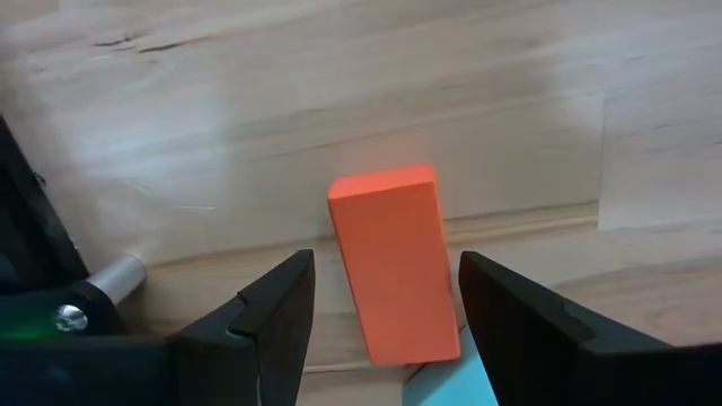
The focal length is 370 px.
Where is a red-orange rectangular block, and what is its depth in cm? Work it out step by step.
Pixel: (385, 202)
Edge pixels: (348, 275), (447, 260)
Apparent span = √((447 − 348)² + (275 − 260)²) = 100 px
Real span ≈ 2.8 cm
Depth = focal length × real span ÷ apparent span = 370 × 2.8 ÷ 100 = 10.4 cm
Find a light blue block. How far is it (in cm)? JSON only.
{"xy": [452, 384], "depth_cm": 12.2}
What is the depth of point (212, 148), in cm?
10.8
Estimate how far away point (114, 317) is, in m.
0.111
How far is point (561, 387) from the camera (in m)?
0.061
